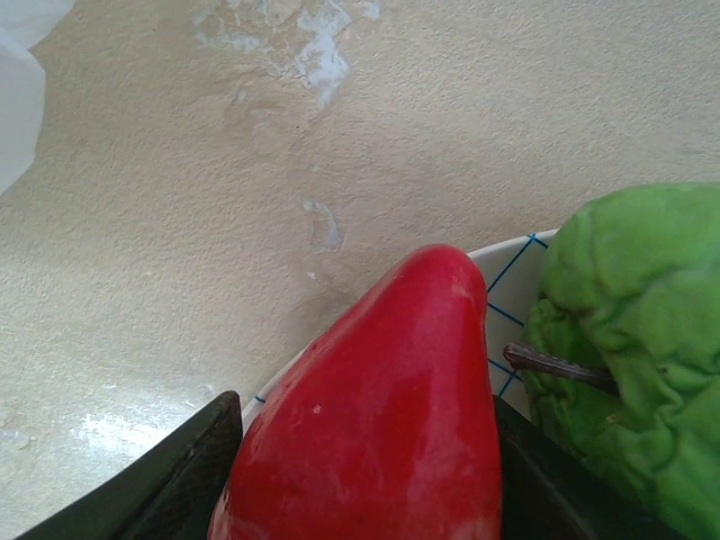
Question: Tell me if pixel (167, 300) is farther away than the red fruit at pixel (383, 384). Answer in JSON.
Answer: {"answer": true}

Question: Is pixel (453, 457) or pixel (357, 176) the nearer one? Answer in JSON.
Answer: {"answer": "pixel (453, 457)"}

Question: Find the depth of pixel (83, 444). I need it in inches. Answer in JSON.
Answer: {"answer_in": 4.8}

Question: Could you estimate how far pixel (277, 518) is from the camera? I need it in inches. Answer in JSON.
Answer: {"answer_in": 2.6}

